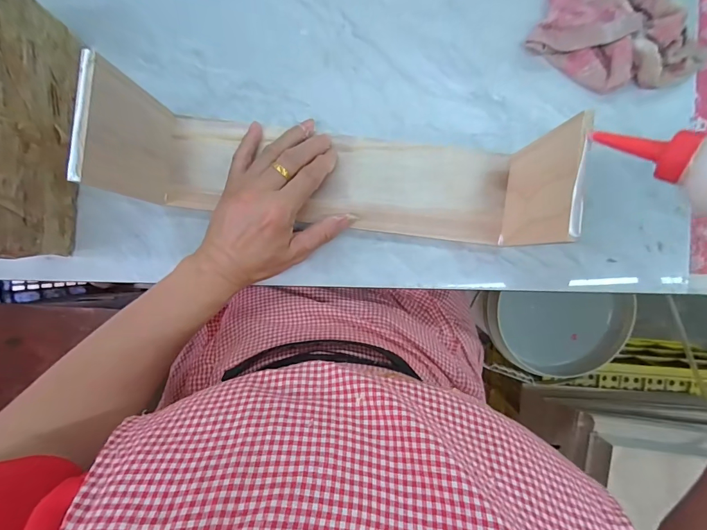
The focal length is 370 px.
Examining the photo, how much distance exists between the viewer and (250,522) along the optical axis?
0.451 feet

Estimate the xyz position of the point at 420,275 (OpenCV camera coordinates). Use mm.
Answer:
(67, 10, 367)

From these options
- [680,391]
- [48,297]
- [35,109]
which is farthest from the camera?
[48,297]

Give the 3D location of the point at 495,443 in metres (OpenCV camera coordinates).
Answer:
(0.072, 0.090, 0.187)

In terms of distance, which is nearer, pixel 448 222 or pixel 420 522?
pixel 420 522

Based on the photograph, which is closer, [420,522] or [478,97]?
[420,522]

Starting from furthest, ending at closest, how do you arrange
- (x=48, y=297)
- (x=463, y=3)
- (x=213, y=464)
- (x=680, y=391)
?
1. (x=48, y=297)
2. (x=680, y=391)
3. (x=463, y=3)
4. (x=213, y=464)

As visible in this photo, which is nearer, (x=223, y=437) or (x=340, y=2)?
(x=223, y=437)

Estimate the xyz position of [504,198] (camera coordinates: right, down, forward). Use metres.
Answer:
(0.144, -0.064, 0.354)

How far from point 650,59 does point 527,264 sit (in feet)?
0.703

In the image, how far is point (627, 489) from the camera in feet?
1.620

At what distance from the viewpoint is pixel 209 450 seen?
0.523 feet

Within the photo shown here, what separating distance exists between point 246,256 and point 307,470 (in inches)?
7.86

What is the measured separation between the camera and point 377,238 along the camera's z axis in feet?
1.198

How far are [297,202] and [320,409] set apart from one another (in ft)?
0.594

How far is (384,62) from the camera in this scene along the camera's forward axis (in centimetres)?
36.3

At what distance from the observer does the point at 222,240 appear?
0.317 metres

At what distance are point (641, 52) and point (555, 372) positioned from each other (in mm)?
583

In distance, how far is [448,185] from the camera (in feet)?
1.161

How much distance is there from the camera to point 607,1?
1.109 ft

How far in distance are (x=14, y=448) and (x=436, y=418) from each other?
0.266 m

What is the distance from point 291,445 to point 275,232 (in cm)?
18.4

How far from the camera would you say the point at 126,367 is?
274 mm
